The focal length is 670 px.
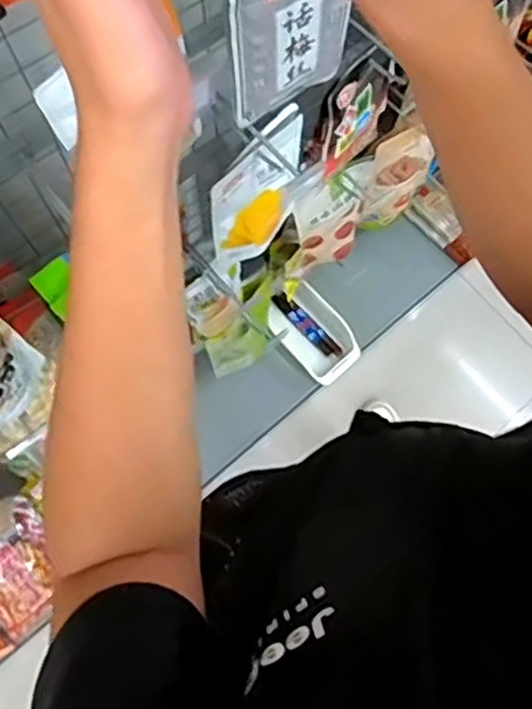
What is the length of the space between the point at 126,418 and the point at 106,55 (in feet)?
0.56

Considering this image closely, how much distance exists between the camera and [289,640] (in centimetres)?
28.1

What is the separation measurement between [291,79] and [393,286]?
868 mm

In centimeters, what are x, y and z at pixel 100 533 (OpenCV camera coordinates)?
(-8.1, 8.5, 34.9)

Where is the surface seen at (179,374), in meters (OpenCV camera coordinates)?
(-0.044, 0.009, 0.350)

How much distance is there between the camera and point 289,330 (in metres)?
1.56

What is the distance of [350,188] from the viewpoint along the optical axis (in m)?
1.03

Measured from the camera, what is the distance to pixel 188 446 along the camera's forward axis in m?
0.37

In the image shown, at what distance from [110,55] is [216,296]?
78.3 centimetres

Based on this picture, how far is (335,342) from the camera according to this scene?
1634mm

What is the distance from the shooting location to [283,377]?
1518mm

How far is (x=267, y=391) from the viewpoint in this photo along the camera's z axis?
1489 millimetres

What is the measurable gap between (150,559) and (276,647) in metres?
0.10

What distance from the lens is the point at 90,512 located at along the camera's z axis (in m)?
0.35

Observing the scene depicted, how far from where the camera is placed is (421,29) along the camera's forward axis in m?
0.28

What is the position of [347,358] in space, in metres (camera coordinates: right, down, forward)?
(0.191, 0.002, 1.582)
